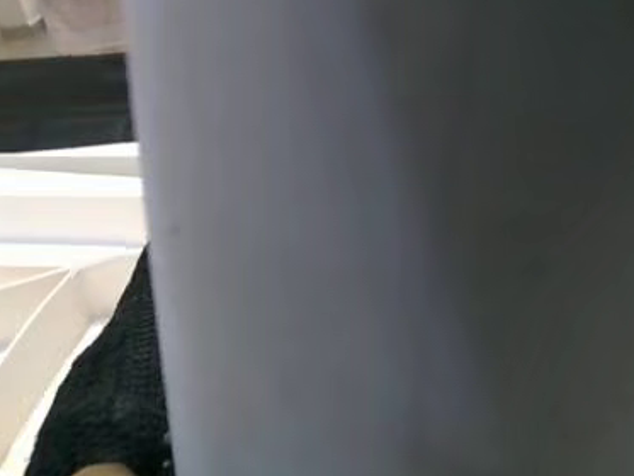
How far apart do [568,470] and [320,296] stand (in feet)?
0.089

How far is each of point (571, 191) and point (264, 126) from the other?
0.83 inches

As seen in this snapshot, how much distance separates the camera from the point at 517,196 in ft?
0.153

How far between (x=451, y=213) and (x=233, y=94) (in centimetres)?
1.7

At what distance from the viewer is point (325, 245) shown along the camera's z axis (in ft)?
0.163

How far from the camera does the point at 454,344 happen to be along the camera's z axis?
0.053 meters

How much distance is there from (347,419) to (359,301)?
12mm

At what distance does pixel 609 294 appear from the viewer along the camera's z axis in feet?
0.167

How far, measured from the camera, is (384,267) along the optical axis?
1.97 inches

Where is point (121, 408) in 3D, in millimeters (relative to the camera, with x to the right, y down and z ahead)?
(-19, 16, 66)

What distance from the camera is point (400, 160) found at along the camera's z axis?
0.046 meters

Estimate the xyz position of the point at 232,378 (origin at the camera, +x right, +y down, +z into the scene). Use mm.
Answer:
(-7, 11, 58)

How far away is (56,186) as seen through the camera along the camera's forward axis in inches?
15.00

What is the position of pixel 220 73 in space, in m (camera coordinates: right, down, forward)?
(-0.007, -0.011, 0.046)

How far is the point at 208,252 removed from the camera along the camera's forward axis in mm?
53

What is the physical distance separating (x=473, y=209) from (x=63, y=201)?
36.0 centimetres

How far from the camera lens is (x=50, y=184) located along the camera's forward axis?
0.382 metres
